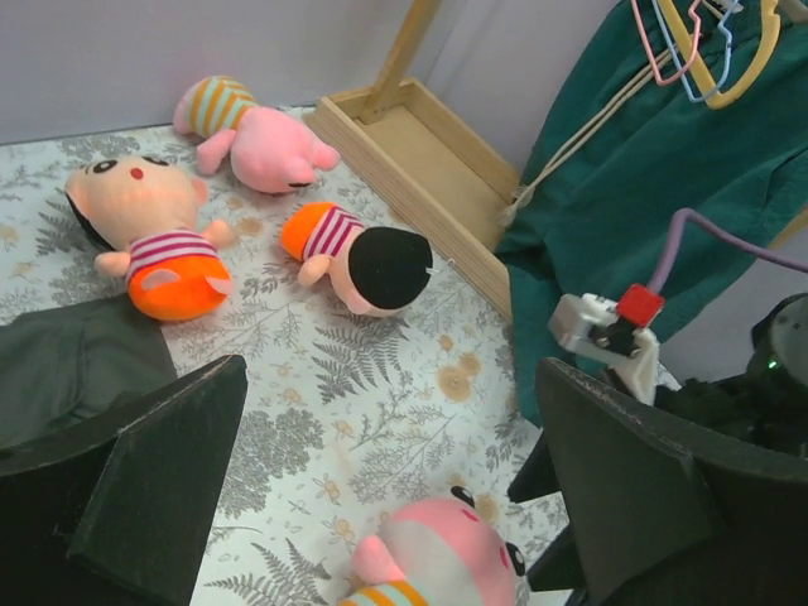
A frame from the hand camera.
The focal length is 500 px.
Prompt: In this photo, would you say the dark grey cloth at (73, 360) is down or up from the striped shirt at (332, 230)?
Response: Down.

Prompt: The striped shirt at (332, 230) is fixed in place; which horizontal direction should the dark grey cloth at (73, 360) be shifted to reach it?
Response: Right.

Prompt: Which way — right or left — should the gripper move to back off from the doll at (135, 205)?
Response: Right.

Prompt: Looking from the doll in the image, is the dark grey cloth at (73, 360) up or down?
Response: Down.

